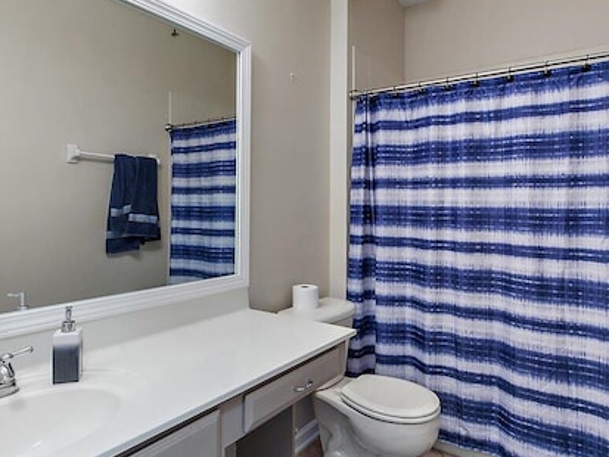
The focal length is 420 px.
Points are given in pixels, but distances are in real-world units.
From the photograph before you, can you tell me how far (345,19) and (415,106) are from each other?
2.11 feet

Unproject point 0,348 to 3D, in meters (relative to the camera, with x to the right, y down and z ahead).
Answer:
(-0.76, 0.30, 1.08)

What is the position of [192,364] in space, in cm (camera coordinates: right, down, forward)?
(-31, 37, 120)

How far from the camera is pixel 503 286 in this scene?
6.42 feet

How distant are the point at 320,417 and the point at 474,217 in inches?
46.9

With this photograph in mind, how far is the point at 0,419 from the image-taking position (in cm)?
95

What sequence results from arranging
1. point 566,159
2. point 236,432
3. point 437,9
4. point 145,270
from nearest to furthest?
point 236,432
point 145,270
point 566,159
point 437,9

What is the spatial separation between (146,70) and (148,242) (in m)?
0.60

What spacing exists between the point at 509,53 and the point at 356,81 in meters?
1.05

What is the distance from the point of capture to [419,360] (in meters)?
2.21

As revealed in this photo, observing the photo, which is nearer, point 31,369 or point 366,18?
point 31,369

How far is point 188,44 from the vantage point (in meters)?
1.54

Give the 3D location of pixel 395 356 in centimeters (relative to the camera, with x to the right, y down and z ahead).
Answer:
(47, 66, 226)

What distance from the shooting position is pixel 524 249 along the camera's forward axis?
1.89 meters

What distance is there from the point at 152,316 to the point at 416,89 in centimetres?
163

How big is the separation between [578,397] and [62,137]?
2.15 meters

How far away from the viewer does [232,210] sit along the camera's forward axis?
1762 mm

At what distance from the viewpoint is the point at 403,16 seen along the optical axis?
294 cm

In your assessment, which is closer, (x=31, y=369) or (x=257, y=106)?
(x=31, y=369)

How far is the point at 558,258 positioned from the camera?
1814mm

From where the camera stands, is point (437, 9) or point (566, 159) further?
point (437, 9)

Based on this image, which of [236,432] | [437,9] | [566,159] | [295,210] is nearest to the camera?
[236,432]

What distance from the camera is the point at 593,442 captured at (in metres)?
1.78
